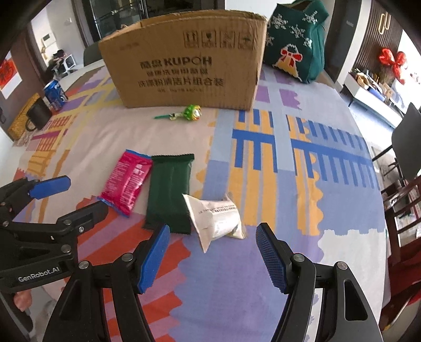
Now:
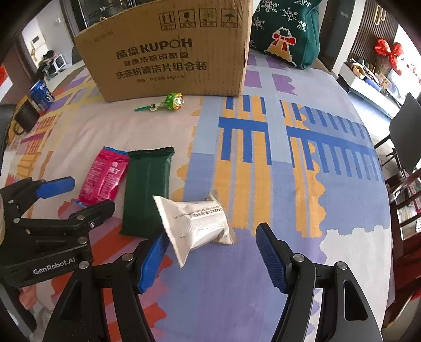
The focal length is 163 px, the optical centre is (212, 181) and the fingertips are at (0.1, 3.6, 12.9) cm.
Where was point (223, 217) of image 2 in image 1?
[237, 214]
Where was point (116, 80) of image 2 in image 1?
[137, 88]
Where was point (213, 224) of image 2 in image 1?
[230, 219]
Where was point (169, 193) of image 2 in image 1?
[190, 193]
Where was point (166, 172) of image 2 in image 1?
[187, 175]
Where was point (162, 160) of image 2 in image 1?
[184, 165]
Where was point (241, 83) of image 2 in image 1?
[252, 99]
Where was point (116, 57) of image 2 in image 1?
[140, 67]
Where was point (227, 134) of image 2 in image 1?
[240, 144]
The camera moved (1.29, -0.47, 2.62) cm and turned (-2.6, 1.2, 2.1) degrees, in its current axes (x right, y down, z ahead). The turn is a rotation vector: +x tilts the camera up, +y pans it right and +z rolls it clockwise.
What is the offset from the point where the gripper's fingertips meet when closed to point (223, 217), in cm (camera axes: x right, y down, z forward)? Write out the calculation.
Match in image 1: (237, 214)
Lens distortion: small
With the camera's turn undone = (237, 214) rotated by (2.6, -1.2, -2.1) degrees = (234, 205)
Shift in y = 205 − 217 = -12 px
Pixels from centre = 205 − 181 = 24 px
Depth = (focal length × move down − pixels from centre × move ahead) ÷ shift = (163 × (-0.47) − 24 × 2.62) ÷ (-12) = (-76.61 − 62.88) ÷ (-12) = -139.49 ÷ (-12) = 11.6 cm
Right of the camera = (x − centre x) × depth ÷ focal length = (223 − 212) × 11.6 ÷ 163 = 0.8 cm
Down from the camera = (y − centre y) × depth ÷ focal length = (217 − 181) × 11.6 ÷ 163 = 2.6 cm
Offset = (right, down, depth) − fingertips = (0.8, 2.6, 11.6) − (0.1, 3.6, 12.9) = (0.7, -1.0, -1.3) cm
Between the fingers? maybe
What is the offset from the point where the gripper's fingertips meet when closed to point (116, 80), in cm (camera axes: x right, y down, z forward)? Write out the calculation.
Match in image 1: (137, 88)
Lens distortion: too large to triangulate
Estimated depth ≈ 17.6 cm
Right of the camera ≈ -14.5 cm
Down from the camera ≈ -15.1 cm
Offset = (right, down, depth) − fingertips = (-14.5, -15.1, 17.6) − (0.1, 3.6, 12.9) = (-14.6, -18.7, 4.7) cm
Between the fingers? no
